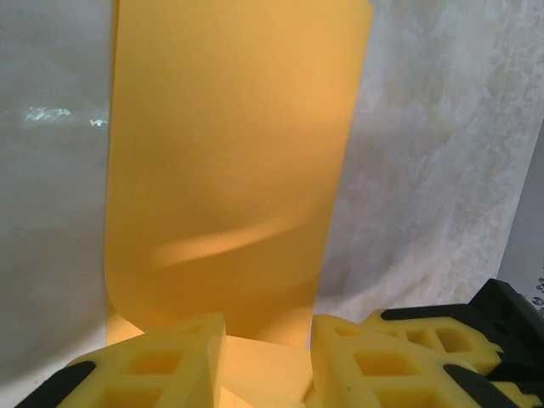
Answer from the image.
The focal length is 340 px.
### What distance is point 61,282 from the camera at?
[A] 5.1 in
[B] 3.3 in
B

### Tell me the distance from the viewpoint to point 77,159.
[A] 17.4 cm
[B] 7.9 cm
B

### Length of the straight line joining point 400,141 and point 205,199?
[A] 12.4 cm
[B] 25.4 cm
A

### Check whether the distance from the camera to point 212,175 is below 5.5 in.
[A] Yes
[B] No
A

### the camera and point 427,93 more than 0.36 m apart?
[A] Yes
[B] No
B

